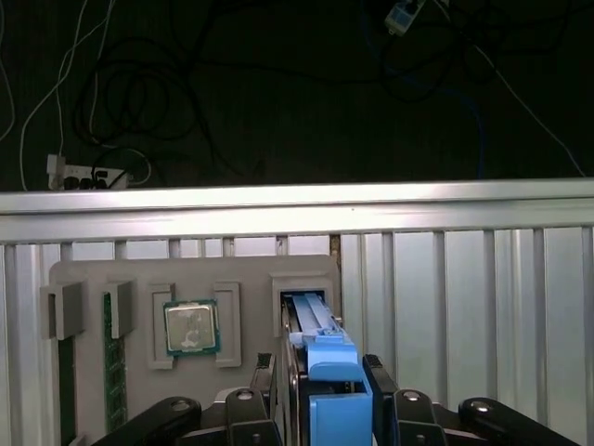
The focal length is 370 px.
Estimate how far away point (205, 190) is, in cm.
27.2
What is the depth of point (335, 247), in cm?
28.0
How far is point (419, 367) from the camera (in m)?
0.28
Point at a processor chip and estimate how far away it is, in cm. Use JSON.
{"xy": [190, 321], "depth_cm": 25.2}
